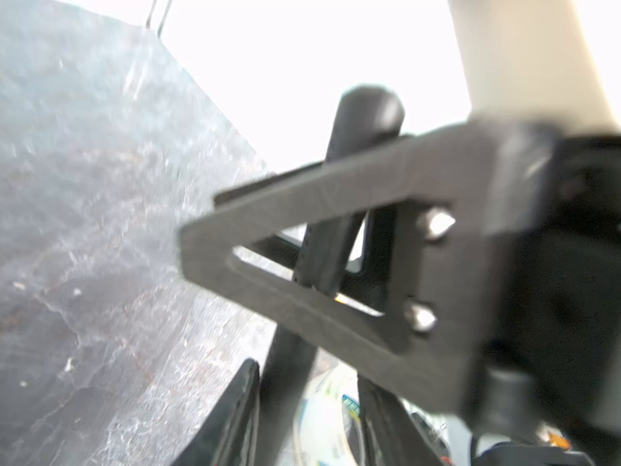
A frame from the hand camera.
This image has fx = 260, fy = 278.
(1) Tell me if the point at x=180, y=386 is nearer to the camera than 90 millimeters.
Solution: no
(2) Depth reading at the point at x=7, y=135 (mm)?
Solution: 214
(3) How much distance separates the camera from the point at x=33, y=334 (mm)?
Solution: 164
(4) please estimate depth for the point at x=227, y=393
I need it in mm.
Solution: 77
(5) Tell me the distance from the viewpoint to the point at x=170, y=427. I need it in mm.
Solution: 184
